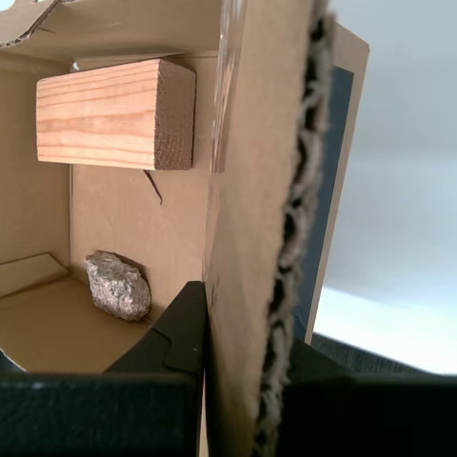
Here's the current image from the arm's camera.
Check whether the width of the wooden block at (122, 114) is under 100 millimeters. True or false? true
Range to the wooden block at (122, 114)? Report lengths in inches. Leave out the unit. 8.5
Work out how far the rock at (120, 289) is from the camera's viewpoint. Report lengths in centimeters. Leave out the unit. 28.1
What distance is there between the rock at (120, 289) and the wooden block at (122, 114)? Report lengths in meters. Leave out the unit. 0.130
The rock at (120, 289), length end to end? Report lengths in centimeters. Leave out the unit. 6.2
